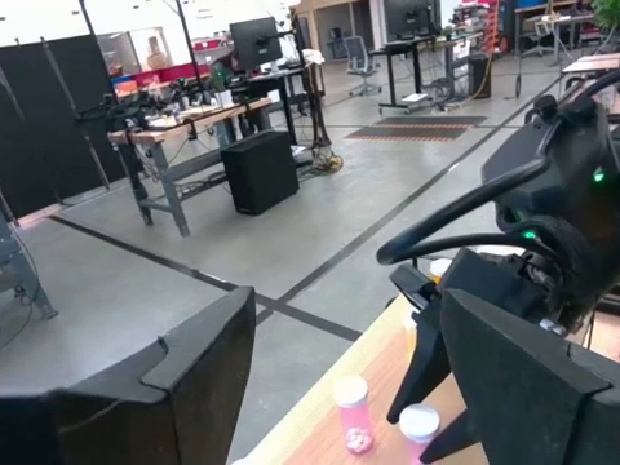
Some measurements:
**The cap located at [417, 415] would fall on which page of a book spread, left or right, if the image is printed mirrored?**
left

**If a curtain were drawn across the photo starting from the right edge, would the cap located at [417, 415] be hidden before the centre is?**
yes

